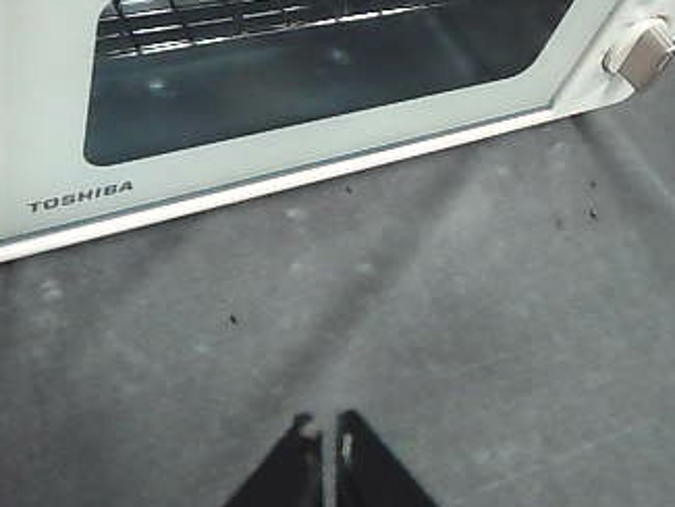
1. camera-to-surface at (551, 188) minus camera-to-surface at (451, 325)? Answer in a sentence.
That's about 2.8 inches.
2. Tell me the distance from the viewpoint to the surface at (75, 414). Answer in a sentence.
It's about 14.6 inches away.
3. Can you tell how far the surface at (468, 454) is from the camera? Tell me briefly.
About 16.1 inches from the camera.
4. When you look at this picture and think about how far things are from the camera, which would you say is nearer, the surface at (460, 161) or the surface at (661, 104)? Tell me briefly.
The surface at (460, 161), it seems.
5. Tell me the distance from the viewpoint to the surface at (617, 150). Answer in a sentence.
The surface at (617, 150) sits about 21.7 inches away.
6. How far apart are the surface at (617, 150) and the surface at (661, 104) in real space, point to point? Answer in a sentence.
It's about 2.5 inches.
7. What's the distance between the surface at (468, 454) and the surface at (460, 161)? Tell me briefly.
Roughly 6.7 inches in a straight line.
